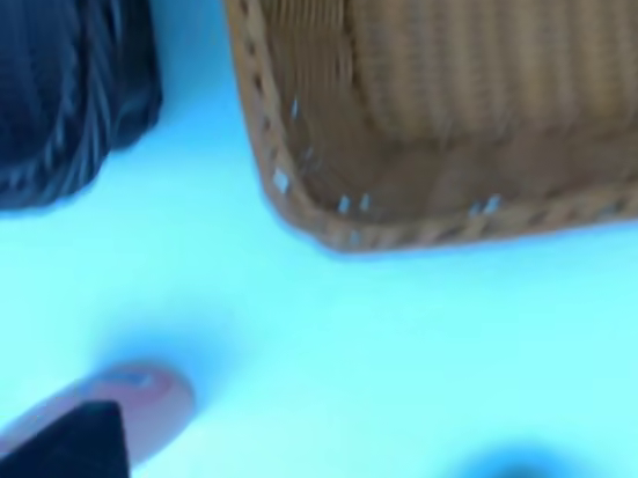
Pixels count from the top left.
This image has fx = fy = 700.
* **the light orange basket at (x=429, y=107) vert. offset from the tool axis, wrist cam:** 0.020 m up
* **lateral correction for the light orange basket:** right
* **jaw tips to the light orange basket forward along the tool axis:** 0.195 m
